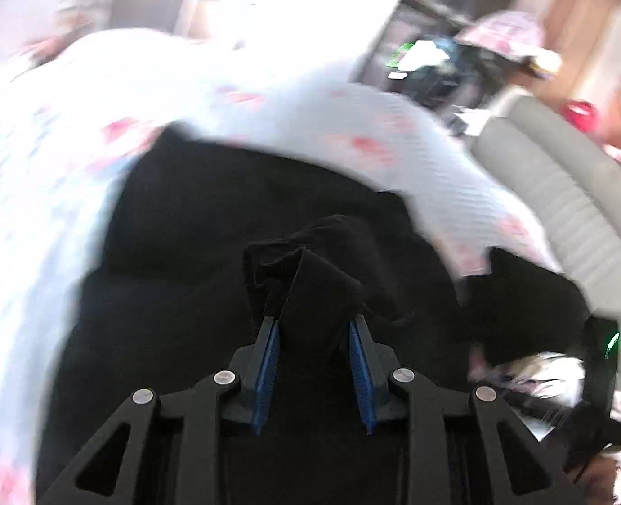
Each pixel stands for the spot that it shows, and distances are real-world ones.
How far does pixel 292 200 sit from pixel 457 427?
34.8 centimetres

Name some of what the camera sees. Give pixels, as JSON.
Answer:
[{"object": "black garment", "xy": [209, 241]}, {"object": "patterned bed cover", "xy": [25, 233]}]

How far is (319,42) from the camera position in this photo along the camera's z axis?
5.396 feet

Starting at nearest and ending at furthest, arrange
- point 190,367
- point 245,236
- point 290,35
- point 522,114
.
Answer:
point 190,367, point 245,236, point 522,114, point 290,35

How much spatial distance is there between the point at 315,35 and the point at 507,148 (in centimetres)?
155.4

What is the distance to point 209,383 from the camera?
2.94 inches

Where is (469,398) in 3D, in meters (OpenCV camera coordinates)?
(0.050, 0.046, 0.068)

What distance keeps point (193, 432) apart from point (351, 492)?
19.7cm

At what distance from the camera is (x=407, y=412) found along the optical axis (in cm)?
6.6

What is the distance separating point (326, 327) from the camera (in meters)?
0.13

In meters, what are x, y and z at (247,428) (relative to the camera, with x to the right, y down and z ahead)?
(-0.018, 0.049, 0.065)

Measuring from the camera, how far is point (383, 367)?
8.8 cm

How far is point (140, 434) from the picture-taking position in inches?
1.99

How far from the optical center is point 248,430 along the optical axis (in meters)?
0.07

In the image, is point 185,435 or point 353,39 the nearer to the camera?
point 185,435

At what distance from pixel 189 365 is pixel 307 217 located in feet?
0.78

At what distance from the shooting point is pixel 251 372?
0.08m

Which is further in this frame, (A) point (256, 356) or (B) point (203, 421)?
(A) point (256, 356)
